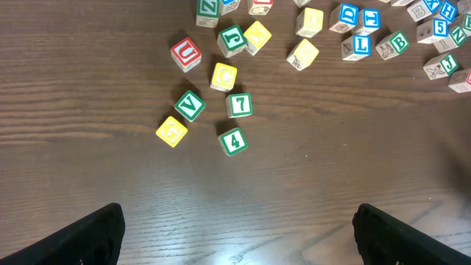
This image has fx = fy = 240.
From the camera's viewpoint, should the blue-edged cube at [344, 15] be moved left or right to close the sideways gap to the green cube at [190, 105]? left
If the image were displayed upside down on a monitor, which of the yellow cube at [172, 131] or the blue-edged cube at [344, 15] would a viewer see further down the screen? the blue-edged cube
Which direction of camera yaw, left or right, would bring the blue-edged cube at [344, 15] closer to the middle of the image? right
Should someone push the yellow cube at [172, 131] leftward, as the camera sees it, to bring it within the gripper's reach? no
